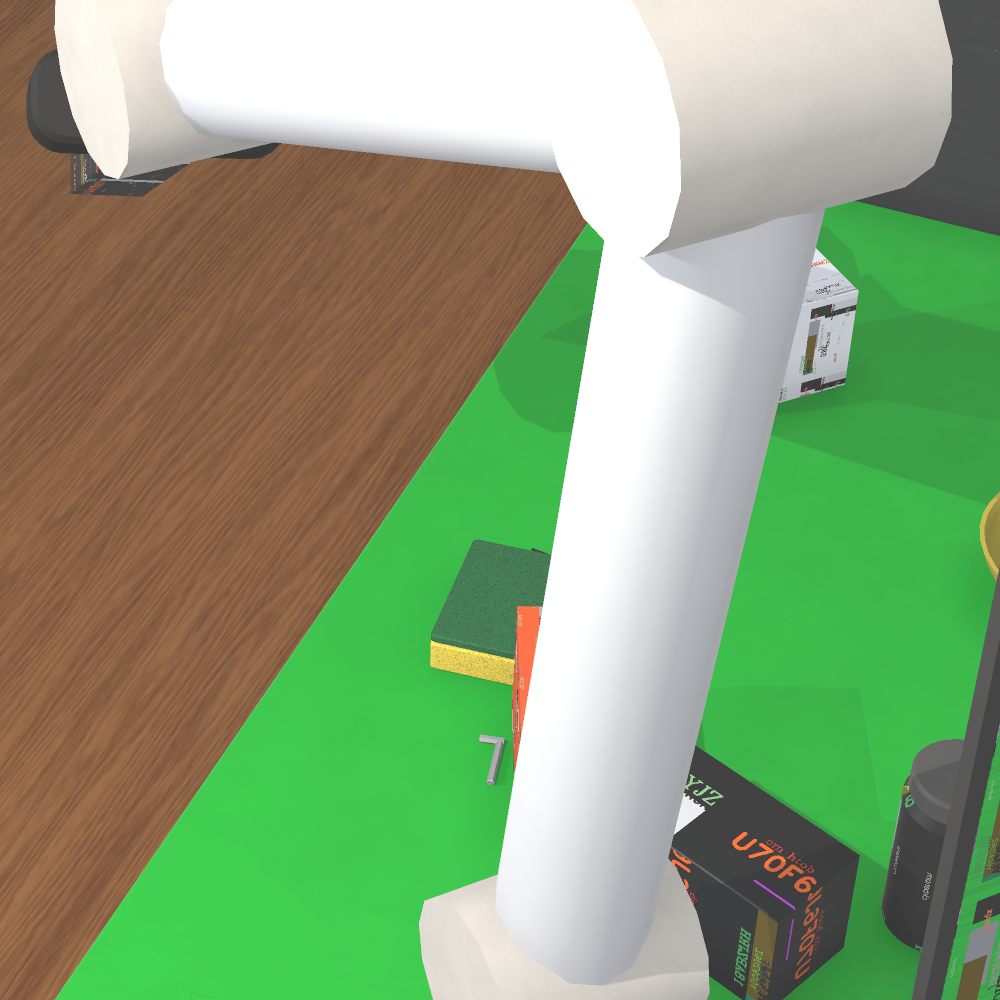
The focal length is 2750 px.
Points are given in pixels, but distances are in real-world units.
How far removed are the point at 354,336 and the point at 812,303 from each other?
156.9 cm

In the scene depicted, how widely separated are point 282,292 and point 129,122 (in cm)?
214.6

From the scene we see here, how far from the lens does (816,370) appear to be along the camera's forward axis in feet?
6.20

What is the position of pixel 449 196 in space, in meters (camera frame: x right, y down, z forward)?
(-0.066, -0.399, 3.615)

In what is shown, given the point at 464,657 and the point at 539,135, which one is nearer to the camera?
the point at 539,135

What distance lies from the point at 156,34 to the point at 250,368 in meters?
2.03

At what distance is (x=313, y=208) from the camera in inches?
140.95

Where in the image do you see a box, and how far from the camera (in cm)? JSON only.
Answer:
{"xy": [759, 882], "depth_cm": 144.4}

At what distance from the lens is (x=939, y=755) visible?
1465 mm

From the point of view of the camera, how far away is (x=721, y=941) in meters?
1.47

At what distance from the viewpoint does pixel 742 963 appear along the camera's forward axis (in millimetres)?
1463

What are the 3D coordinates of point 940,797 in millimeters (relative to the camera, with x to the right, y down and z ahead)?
(231, 156, 1441)

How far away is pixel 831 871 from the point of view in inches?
57.18

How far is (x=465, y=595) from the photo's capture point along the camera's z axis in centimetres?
168.2

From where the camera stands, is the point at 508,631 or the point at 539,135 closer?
the point at 539,135

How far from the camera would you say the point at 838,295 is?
1854 millimetres

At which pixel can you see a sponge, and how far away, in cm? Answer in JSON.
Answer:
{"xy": [487, 610], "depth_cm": 167.3}

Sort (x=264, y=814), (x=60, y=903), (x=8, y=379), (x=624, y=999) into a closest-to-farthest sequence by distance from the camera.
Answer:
(x=624, y=999), (x=264, y=814), (x=60, y=903), (x=8, y=379)

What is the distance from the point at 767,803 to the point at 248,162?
2306mm
